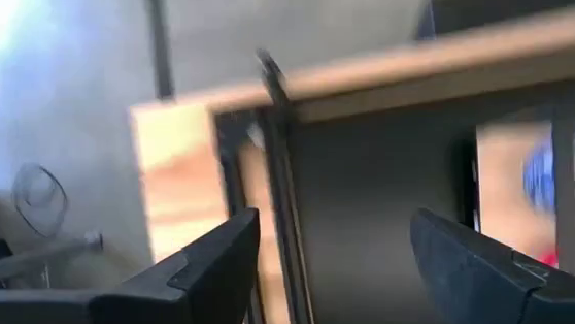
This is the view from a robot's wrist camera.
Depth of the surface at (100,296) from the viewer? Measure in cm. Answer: 3.6cm
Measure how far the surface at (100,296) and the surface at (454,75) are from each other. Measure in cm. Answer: 38.1cm
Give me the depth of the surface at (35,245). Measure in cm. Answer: 136.5cm
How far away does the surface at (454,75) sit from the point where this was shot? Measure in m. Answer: 0.344m
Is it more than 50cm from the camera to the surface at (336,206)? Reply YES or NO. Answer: NO
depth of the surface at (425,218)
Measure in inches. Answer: 3.7in
